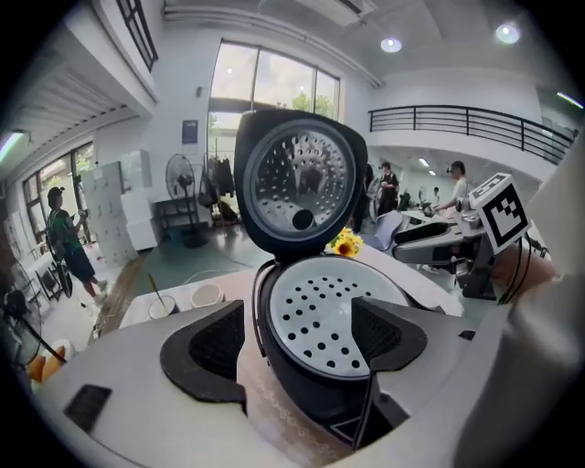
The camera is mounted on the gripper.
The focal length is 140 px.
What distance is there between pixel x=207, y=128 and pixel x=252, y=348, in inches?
131.6 inches

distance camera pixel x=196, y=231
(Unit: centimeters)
Approximately 229.8 centimeters.

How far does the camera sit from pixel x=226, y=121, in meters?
2.183 meters or so.

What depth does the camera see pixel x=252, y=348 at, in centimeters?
26.5 centimeters from the camera.

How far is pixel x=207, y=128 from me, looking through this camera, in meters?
The camera is 2.041 meters from pixel x=207, y=128.

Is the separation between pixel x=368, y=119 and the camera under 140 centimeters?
Nope.

